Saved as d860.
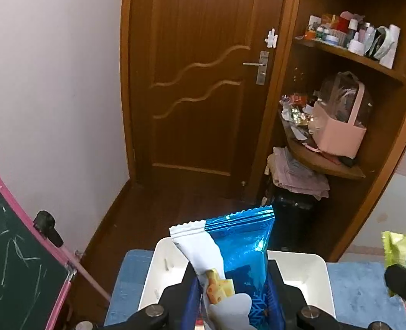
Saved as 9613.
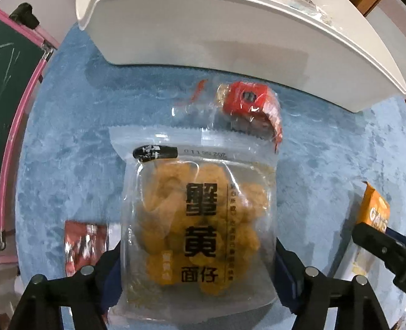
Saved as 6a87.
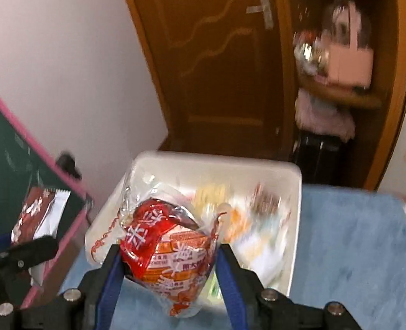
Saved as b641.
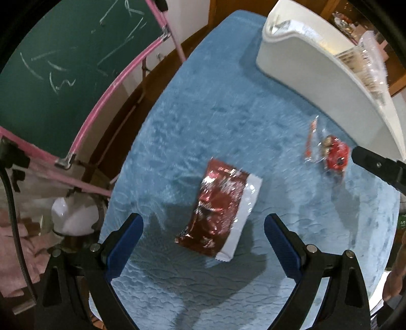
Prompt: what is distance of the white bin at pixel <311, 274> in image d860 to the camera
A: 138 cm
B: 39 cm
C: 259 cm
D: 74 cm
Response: B: 39 cm

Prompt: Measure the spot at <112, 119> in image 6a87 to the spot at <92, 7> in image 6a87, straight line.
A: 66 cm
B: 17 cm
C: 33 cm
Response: A: 66 cm

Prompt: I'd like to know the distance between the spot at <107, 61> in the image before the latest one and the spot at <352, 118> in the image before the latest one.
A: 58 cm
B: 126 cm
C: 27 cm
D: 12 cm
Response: B: 126 cm

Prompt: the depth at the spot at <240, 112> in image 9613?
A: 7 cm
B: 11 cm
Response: B: 11 cm

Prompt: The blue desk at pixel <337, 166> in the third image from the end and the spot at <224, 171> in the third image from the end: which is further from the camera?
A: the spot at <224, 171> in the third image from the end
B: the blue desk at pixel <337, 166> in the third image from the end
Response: B: the blue desk at pixel <337, 166> in the third image from the end

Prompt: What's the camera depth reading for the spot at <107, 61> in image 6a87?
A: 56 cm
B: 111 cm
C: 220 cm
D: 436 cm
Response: B: 111 cm

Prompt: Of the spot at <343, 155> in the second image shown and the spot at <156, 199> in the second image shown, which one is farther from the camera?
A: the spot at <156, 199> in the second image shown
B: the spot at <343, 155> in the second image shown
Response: B: the spot at <343, 155> in the second image shown

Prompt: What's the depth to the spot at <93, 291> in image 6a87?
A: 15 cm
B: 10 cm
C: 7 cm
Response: C: 7 cm

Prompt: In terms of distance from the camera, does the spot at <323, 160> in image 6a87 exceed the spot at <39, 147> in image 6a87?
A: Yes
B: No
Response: A: Yes

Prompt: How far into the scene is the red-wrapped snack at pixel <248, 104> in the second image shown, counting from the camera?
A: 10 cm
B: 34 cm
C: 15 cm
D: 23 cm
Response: A: 10 cm

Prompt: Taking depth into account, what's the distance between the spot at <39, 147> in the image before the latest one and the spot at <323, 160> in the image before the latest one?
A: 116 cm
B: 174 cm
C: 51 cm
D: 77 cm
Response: A: 116 cm

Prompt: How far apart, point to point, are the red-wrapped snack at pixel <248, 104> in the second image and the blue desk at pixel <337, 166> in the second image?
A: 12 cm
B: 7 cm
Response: A: 12 cm

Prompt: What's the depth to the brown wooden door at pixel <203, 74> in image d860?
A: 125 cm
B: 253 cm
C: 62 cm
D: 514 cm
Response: A: 125 cm

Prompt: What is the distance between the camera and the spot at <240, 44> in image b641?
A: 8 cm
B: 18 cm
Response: B: 18 cm

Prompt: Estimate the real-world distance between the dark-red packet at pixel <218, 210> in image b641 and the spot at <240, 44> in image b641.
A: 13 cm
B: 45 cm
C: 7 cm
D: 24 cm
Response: D: 24 cm

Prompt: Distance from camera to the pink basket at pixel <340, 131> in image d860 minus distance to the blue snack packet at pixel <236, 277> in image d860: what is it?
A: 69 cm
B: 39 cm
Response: A: 69 cm

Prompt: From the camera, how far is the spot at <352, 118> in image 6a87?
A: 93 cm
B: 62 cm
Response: A: 93 cm

